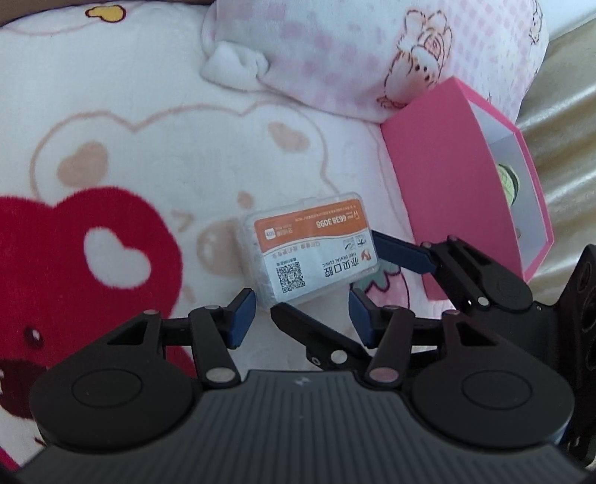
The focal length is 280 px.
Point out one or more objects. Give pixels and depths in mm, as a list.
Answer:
- heart-printed fleece blanket (123,156): 139 mm

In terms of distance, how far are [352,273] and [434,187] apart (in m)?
0.135

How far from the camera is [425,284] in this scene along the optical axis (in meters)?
0.258

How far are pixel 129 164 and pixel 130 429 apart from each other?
0.482 feet

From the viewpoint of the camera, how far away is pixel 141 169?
145 millimetres

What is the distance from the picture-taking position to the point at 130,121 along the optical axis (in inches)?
5.67

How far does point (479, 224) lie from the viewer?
0.671ft

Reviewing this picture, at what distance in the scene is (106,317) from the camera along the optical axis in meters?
0.115

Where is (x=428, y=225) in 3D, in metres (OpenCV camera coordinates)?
(0.126, -0.004, 0.253)

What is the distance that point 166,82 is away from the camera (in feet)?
0.532

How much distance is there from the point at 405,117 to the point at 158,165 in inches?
9.30

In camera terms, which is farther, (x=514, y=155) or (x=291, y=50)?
(x=514, y=155)

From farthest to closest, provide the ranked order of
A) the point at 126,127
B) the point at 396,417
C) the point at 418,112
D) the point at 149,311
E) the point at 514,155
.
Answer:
the point at 514,155 → the point at 418,112 → the point at 126,127 → the point at 149,311 → the point at 396,417

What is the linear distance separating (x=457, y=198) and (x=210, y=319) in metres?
0.225

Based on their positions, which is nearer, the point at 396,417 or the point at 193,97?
the point at 396,417

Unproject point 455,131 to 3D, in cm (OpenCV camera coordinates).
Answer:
(14.0, -8.8, 21.2)

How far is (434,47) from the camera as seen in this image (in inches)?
8.87

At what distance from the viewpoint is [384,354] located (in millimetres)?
70
